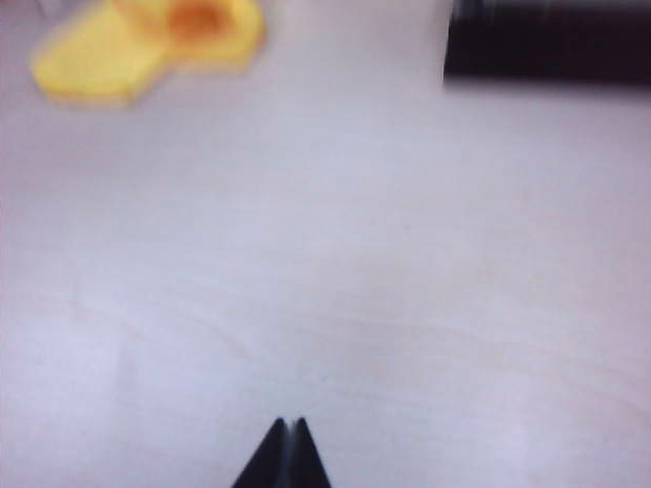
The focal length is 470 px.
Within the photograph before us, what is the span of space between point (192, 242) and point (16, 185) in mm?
137

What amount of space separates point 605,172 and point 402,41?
200 mm

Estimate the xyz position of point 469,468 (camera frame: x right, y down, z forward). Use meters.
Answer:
(0.048, 0.075, 0.159)

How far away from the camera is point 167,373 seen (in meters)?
0.20

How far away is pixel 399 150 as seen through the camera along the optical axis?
0.28 meters

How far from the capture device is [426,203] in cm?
24.9

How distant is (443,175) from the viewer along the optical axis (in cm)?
26.3

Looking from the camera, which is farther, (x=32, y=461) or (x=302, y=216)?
(x=302, y=216)

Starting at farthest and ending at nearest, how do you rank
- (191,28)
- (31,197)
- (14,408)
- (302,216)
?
(191,28) > (31,197) > (302,216) > (14,408)

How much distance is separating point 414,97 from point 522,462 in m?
0.24

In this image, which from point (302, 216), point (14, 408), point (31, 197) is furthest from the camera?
point (31, 197)

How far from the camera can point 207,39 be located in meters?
0.39

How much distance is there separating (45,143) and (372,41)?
0.839ft

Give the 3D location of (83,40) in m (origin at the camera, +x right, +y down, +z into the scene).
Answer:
(-0.197, -0.167, 0.391)

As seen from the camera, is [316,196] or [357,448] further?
[316,196]

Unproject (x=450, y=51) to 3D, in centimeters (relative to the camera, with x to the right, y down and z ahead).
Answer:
(8.1, -12.5, 30.6)

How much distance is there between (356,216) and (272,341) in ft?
0.27

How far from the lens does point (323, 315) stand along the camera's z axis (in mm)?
207

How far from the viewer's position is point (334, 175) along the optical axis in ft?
0.90

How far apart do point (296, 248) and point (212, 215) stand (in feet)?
0.18

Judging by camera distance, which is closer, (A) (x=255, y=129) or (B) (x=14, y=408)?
(B) (x=14, y=408)

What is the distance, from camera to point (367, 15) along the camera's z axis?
0.42 m

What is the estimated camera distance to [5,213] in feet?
0.92
